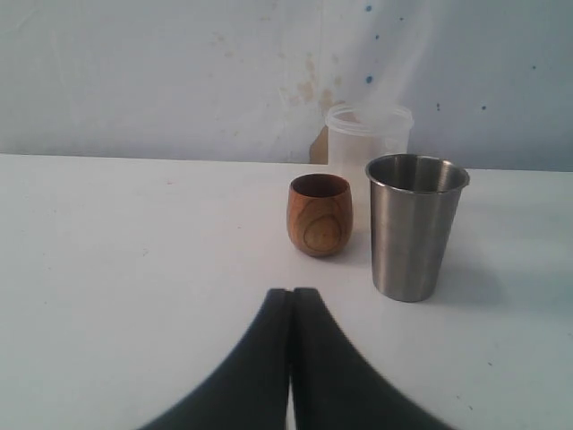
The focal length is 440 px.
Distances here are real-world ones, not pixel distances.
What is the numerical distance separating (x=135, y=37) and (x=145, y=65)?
1.82 inches

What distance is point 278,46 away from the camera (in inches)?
27.88

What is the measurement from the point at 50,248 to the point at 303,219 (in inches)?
11.86

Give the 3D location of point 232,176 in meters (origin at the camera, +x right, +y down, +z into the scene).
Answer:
(-0.087, -0.031, 0.722)

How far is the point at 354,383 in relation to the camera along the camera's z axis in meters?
0.07

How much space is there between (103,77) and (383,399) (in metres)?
0.81

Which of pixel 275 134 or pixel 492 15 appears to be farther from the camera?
pixel 275 134

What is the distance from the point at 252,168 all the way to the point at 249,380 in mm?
683

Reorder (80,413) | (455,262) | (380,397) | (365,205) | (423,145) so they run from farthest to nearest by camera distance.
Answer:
(423,145)
(365,205)
(455,262)
(80,413)
(380,397)

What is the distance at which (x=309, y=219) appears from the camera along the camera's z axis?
465 mm

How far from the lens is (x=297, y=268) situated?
1.569 ft

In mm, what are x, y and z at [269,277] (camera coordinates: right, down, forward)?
(-16, 87, 465)

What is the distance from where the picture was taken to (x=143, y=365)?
358 millimetres

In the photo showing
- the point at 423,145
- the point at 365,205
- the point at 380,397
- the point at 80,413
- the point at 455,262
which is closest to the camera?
the point at 380,397

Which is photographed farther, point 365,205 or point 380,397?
point 365,205

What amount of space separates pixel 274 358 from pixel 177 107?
74.1cm

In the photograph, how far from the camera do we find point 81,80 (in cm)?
77.3

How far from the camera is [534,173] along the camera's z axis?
719mm

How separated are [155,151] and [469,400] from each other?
661mm

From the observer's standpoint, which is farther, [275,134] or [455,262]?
[275,134]

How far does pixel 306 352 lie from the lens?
0.09 meters

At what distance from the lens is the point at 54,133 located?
2.712ft

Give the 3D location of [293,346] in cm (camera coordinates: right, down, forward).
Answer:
(0.2, 3.3, 9.8)
